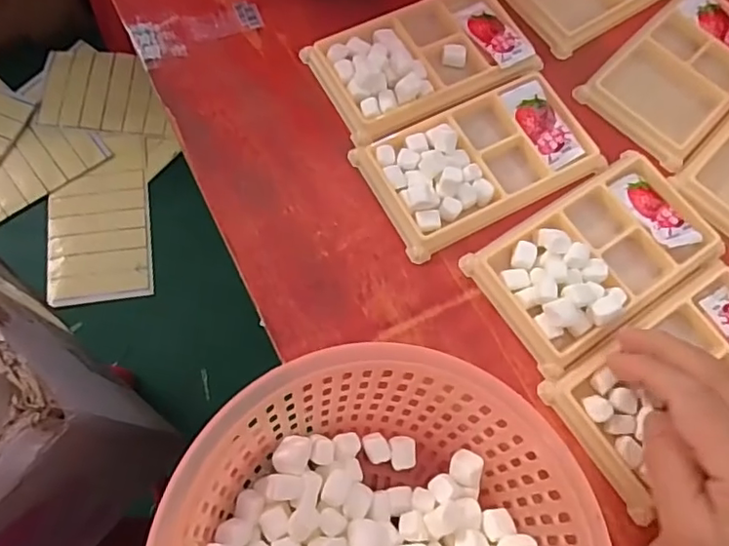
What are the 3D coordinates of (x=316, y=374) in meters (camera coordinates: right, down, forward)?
(-0.020, 0.043, 0.243)

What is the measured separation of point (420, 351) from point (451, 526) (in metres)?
0.08

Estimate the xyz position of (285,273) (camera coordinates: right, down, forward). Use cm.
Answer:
(-4.4, 0.0, 32.1)

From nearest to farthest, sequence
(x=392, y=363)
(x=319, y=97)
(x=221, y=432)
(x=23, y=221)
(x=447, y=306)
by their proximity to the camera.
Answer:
1. (x=221, y=432)
2. (x=392, y=363)
3. (x=447, y=306)
4. (x=319, y=97)
5. (x=23, y=221)

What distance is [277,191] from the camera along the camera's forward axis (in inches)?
13.32

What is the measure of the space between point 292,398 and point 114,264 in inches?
32.96

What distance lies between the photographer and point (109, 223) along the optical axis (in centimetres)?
100.3

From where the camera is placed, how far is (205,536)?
0.777 feet

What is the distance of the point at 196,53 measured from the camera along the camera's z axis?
365mm

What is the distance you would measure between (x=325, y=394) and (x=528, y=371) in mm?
120

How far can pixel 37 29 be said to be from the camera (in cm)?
107.8

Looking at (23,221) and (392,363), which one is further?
(23,221)

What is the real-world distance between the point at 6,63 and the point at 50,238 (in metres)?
0.37

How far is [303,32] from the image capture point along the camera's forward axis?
37.9cm

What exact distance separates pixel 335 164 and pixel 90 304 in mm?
755

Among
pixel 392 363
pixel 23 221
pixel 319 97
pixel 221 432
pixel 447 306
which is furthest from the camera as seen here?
pixel 23 221

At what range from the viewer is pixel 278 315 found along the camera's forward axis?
1.024 feet

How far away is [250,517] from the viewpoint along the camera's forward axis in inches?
9.93

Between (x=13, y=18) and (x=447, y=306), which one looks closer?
(x=447, y=306)

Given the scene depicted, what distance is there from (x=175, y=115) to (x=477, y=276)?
204mm

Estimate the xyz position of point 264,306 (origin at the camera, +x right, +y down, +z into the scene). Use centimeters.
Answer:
(-5.4, 1.8, 31.2)

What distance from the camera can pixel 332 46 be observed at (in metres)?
0.36

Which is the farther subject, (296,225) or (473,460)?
(296,225)
